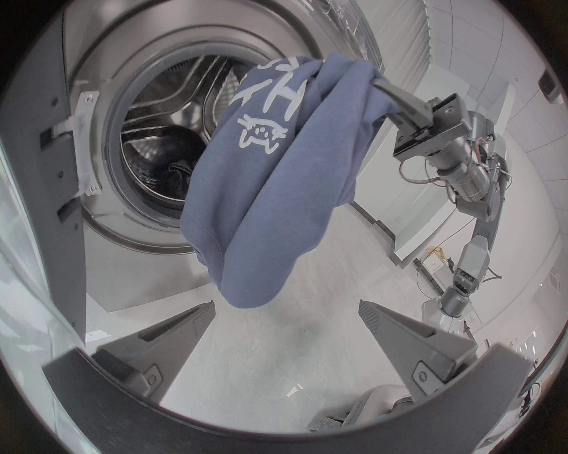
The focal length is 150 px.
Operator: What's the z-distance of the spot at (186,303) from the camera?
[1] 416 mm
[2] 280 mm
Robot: 1
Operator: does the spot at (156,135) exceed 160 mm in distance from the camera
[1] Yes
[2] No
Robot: 1
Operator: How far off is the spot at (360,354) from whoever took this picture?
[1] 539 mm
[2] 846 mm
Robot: 1
